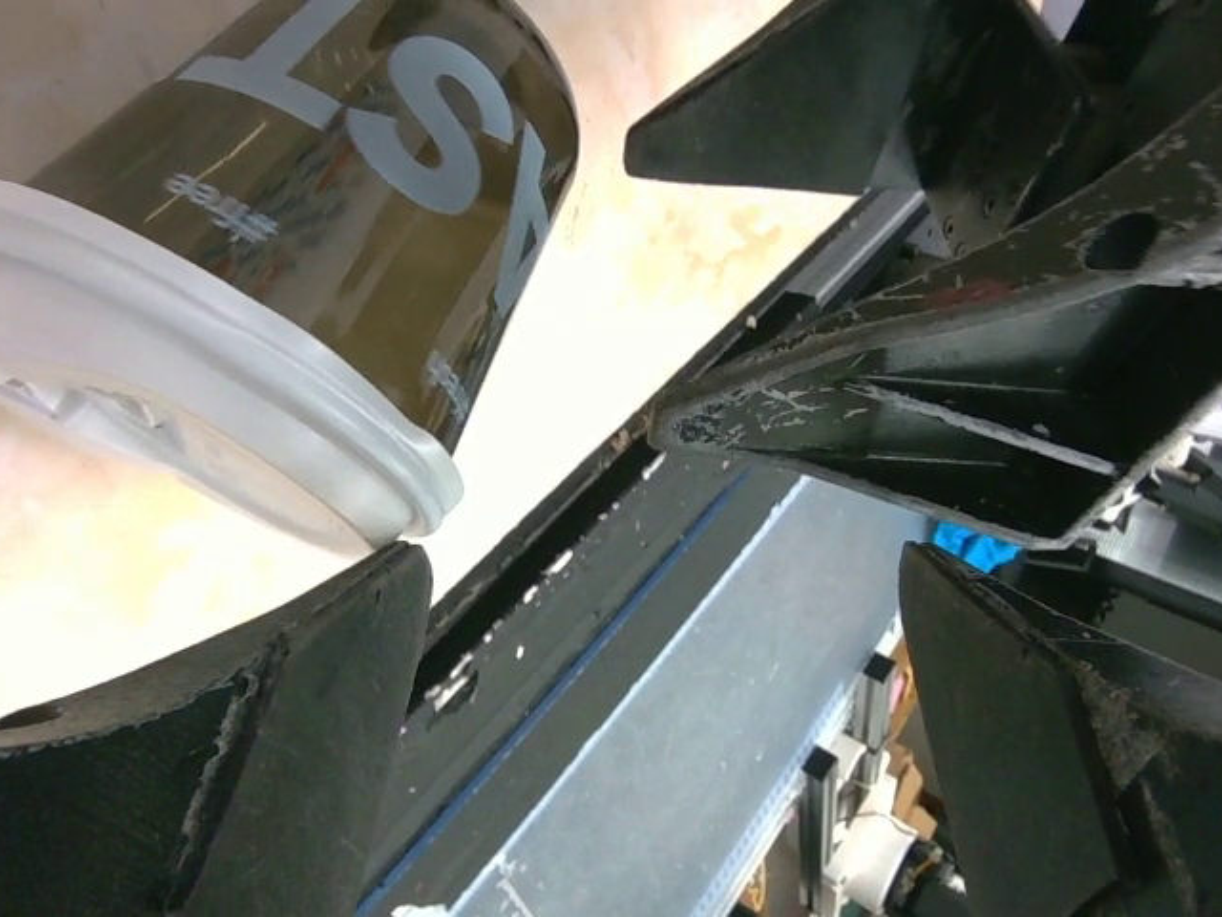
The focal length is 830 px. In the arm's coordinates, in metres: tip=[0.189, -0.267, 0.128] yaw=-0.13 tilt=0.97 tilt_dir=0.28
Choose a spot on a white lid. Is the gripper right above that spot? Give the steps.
White lid: pixel (83, 329)
Where the gripper would land: (292, 391)
Offset right in the picture ~ -0.060 m
Offset up in the picture ~ 0.053 m
Picture right, in the arm's axes = (cos(yaw), sin(yaw)) = (cos(-0.13), sin(-0.13)) = (0.992, -0.130)
Picture up, in the arm's axes = (-sin(yaw), cos(yaw)) = (0.130, 0.992)
Move = offset right * picture right + offset up * picture up = -0.060 * (0.992, -0.130) + 0.053 * (0.130, 0.992) = (-0.053, 0.060) m
Target = tip + move = (0.189, -0.267) + (-0.053, 0.060) = (0.136, -0.207) m
Distance to move = sqrt((-0.053)**2 + 0.060**2) = 0.080 m
Lined up (within 0.02 m)? 0.080 >= 0.02, so no
